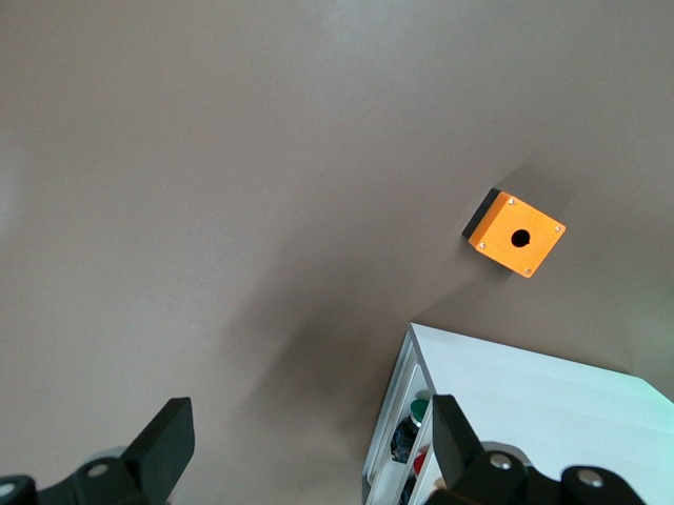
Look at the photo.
Is moving up or moving down in the wrist cam view what aims the gripper at the tiny orange-capped push button?
Up.
The tiny orange-capped push button: how far in front of the fingers, along the direction the hand points? (Unit: cm)
30.1 centimeters.
Left or right: which way must the jaws travel to line up with the tiny orange-capped push button?
Right.
